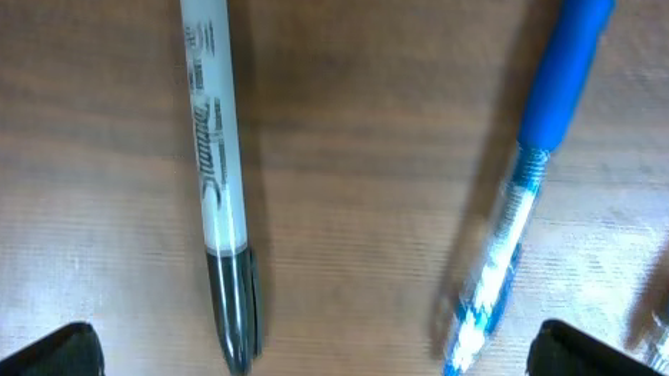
Counting only the direction the gripper points, the blue pen is ahead of the jaw tips by 49mm.
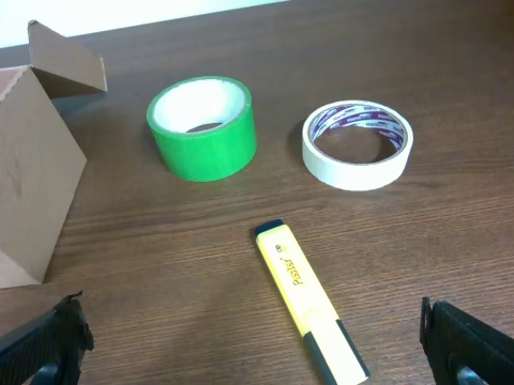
Counting only the direction the gripper points, the green-edged tape roll is ahead of the jaw tips by 196mm.
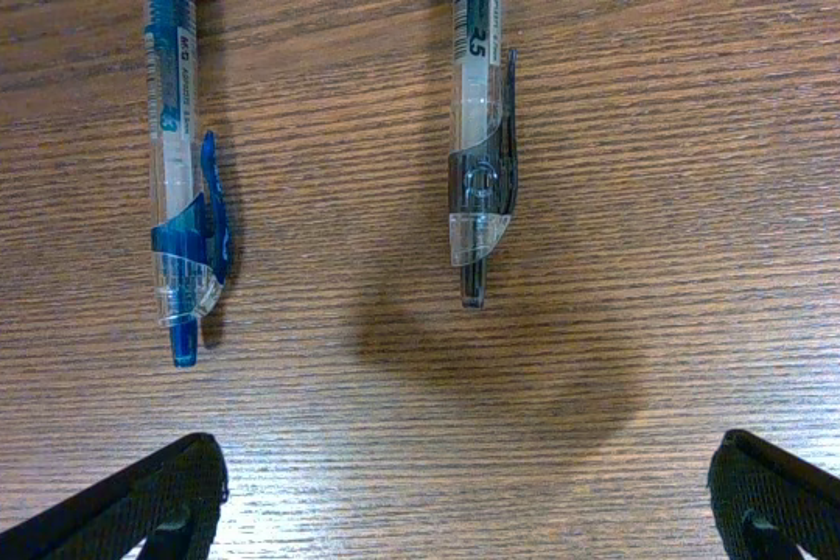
Counting only the direction the gripper points, the blue pen located at (192, 246) is ahead of the jaw tips by 37mm.
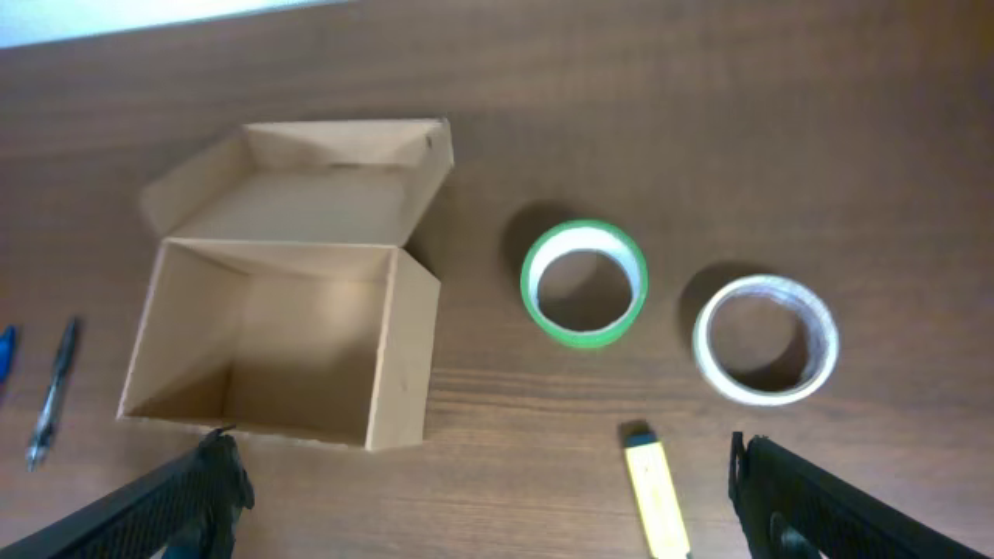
Counting only the direction the gripper points, the cardboard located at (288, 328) is ahead of the jaw tips by 318mm.
